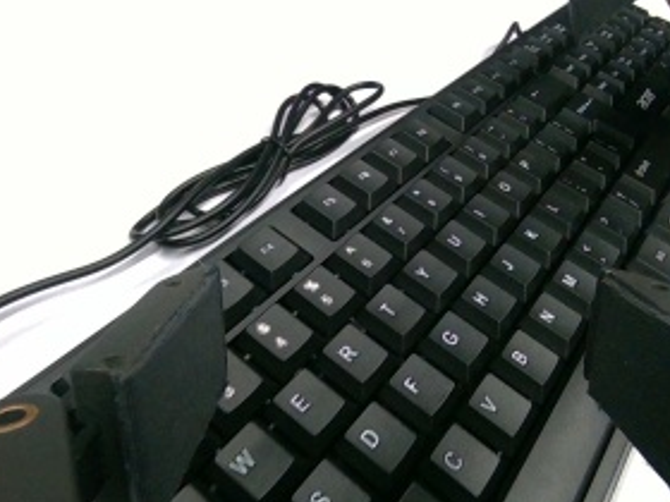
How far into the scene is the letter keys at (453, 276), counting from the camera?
about 16 centimetres
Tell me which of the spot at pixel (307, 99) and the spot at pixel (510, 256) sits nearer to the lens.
the spot at pixel (510, 256)
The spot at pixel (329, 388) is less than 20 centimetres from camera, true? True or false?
true
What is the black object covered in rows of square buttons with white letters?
a computer keyboard
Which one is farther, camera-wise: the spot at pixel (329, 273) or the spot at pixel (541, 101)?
the spot at pixel (541, 101)
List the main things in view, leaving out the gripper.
keyboard, bundled cable
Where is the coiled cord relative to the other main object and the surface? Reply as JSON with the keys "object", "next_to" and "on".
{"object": "coiled cord", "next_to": "keyboard", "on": "white surface"}
